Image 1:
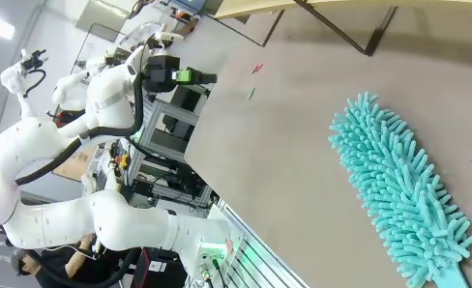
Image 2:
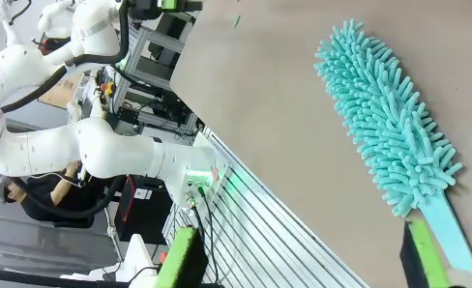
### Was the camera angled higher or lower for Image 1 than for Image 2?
higher

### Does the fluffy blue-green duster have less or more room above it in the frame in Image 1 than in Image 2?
more

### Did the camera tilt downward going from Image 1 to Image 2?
yes

